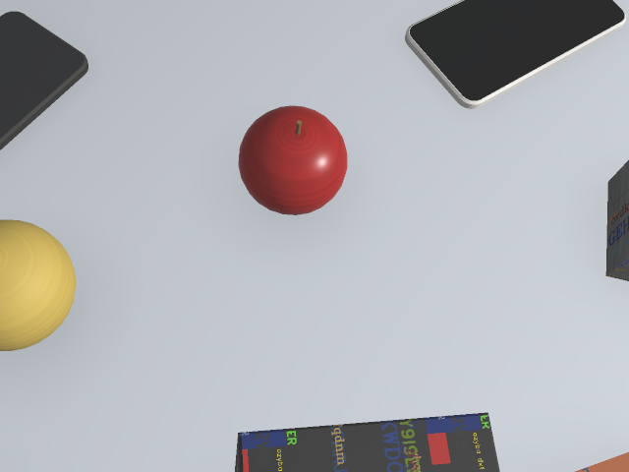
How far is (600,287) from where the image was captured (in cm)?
45.0

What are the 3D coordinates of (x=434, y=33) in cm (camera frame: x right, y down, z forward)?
(8.4, -14.0, 51.3)

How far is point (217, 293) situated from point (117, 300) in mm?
56

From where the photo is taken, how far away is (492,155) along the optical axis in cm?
48.4

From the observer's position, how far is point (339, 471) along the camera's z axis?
19.1 centimetres

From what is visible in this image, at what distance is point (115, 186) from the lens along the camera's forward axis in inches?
17.48

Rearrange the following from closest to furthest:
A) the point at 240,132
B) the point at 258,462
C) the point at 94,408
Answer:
the point at 258,462, the point at 94,408, the point at 240,132

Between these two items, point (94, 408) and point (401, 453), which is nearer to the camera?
point (401, 453)

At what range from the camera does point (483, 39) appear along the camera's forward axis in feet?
1.69

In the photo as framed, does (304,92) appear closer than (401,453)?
No

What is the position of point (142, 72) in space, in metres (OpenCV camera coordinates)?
(-0.113, -0.107, 0.482)

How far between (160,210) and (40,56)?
13.2 centimetres

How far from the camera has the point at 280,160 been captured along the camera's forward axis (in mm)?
401

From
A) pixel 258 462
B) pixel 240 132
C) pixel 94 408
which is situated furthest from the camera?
pixel 240 132

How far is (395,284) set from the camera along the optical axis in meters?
0.44

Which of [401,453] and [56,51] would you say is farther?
[56,51]

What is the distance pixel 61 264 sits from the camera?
36.8cm

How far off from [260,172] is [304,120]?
3.8cm

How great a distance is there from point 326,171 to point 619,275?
0.19 metres

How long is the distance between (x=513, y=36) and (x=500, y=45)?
0.045ft

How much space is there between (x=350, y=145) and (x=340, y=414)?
0.567 feet

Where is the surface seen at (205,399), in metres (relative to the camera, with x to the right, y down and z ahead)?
(-0.058, 0.088, 0.395)

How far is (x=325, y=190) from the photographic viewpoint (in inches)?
16.26
